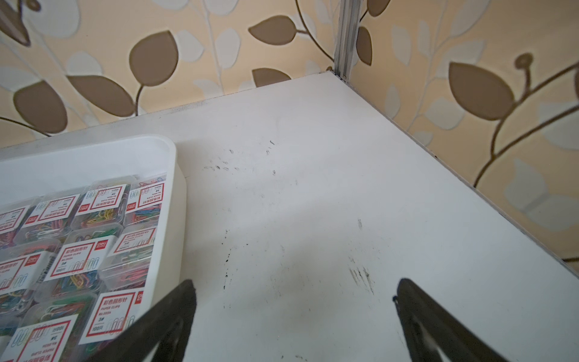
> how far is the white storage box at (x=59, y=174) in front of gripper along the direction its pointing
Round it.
7 inches
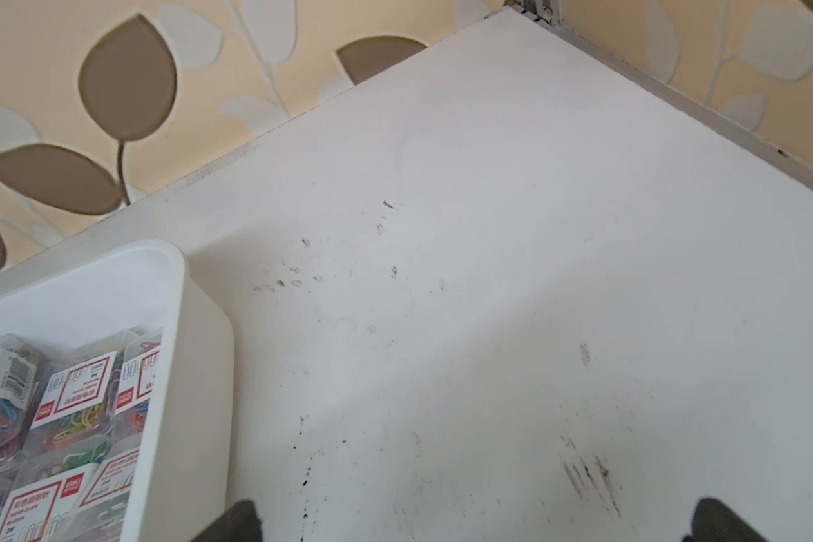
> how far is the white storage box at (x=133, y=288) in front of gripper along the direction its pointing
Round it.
8 inches
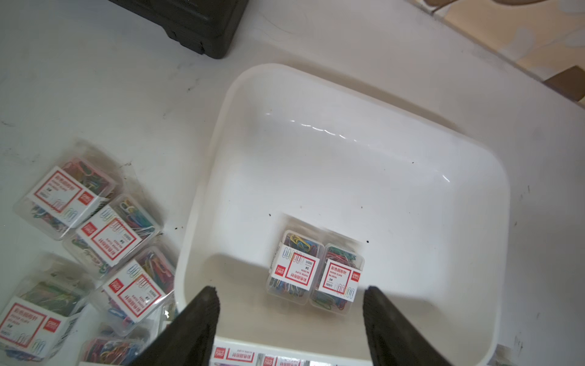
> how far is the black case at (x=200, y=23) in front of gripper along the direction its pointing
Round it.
8 inches
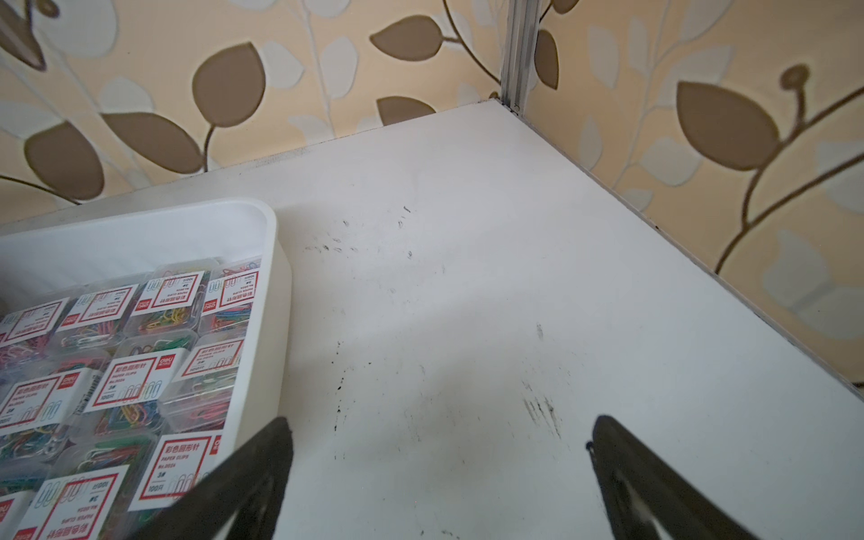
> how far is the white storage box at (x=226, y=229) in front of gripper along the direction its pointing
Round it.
8 inches
